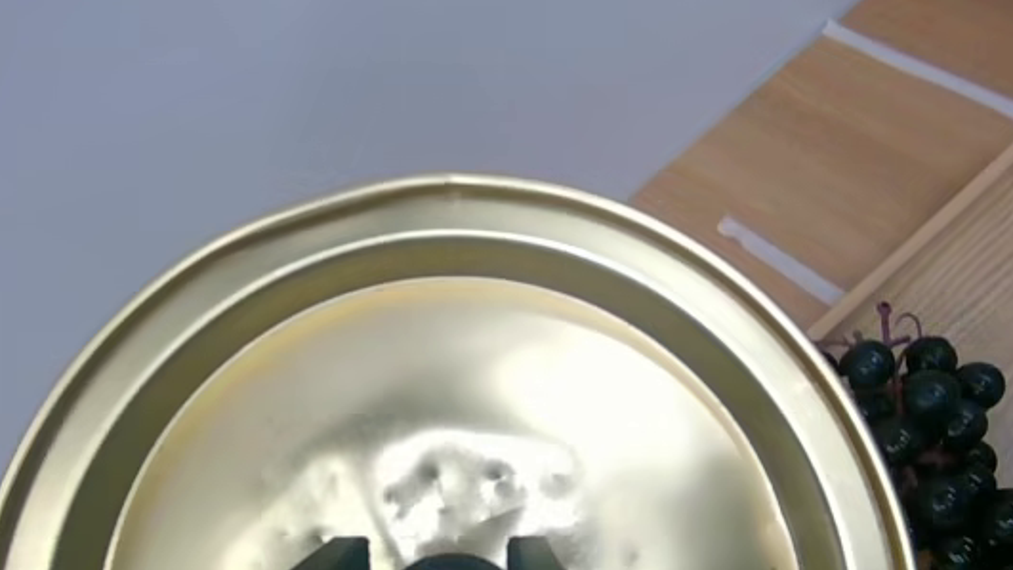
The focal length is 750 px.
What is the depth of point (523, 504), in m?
0.149
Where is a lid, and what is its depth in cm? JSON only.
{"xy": [456, 363], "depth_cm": 15.4}
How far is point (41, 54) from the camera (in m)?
0.212
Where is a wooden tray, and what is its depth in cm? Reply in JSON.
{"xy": [1008, 273], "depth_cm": 37.0}
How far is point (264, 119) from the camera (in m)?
0.270
